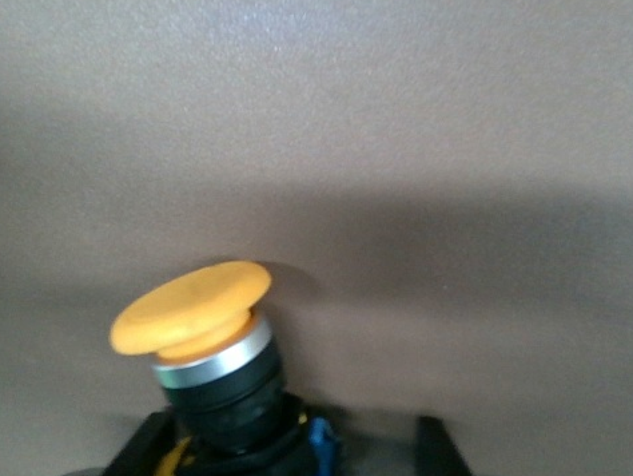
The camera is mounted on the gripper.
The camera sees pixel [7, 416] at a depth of 160 millimetres.
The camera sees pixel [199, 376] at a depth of 116 millimetres.
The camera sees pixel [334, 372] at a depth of 144 millimetres.
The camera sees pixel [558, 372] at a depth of 136 millimetres.
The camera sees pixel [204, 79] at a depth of 130 millimetres.
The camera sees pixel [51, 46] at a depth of 133 millimetres.
